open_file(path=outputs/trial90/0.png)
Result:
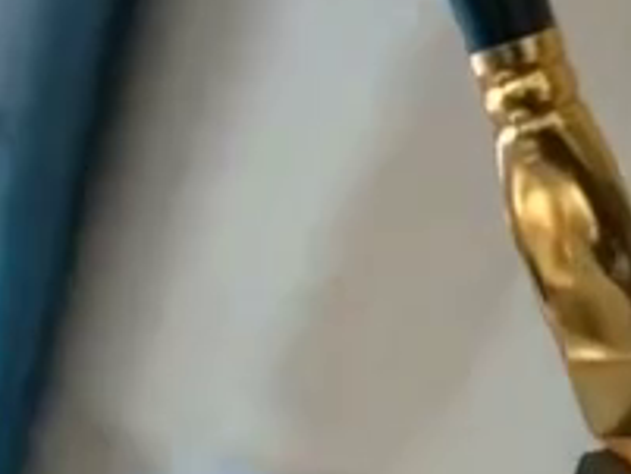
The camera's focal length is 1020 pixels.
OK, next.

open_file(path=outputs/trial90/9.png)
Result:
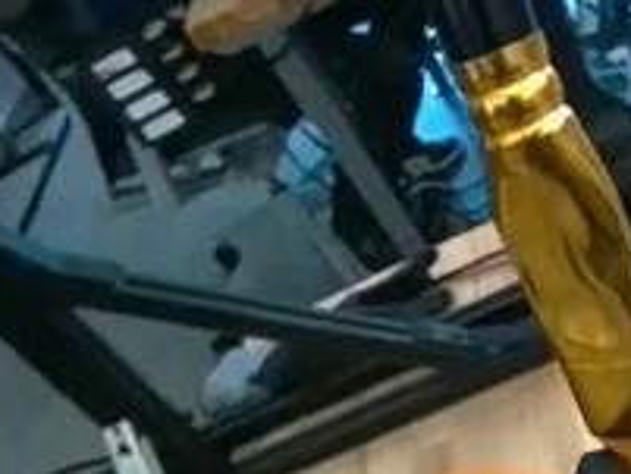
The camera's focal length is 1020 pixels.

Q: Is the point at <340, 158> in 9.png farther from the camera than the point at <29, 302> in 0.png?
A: yes
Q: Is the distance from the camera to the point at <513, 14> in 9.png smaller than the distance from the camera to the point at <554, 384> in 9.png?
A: yes
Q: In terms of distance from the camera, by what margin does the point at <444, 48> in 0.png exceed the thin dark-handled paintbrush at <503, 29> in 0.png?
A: 9.5 centimetres
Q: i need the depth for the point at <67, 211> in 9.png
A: 325.1 centimetres
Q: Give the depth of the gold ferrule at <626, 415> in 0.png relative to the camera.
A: 9.1 centimetres
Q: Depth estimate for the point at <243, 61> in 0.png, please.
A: 21.7 centimetres
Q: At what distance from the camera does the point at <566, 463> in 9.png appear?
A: 61.5 centimetres
